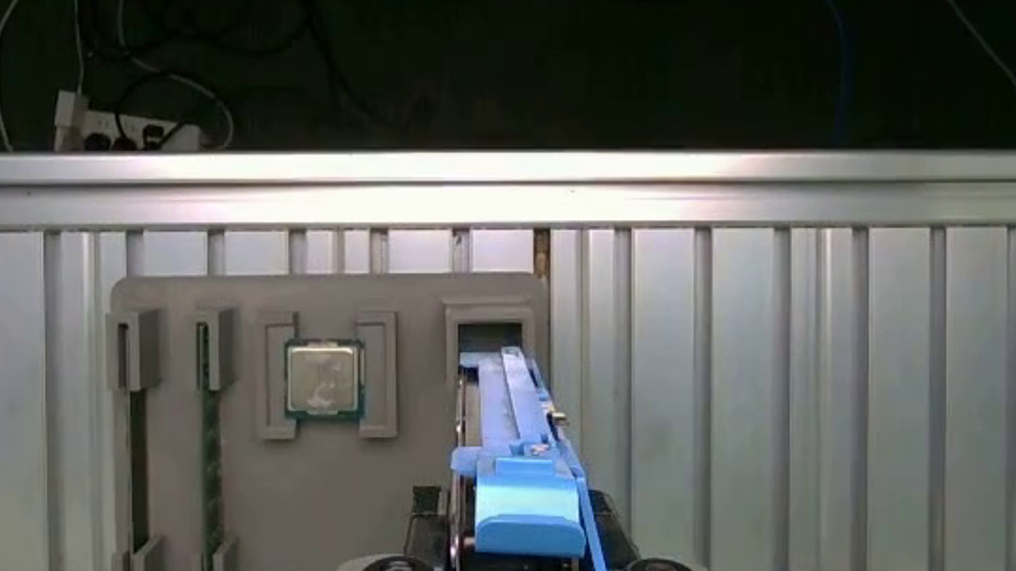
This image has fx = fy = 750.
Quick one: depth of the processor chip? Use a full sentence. The camera sees the processor chip at a depth of 34.4 centimeters.
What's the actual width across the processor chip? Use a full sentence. To fit around the processor chip, the fingers should spread 3.6 centimeters.
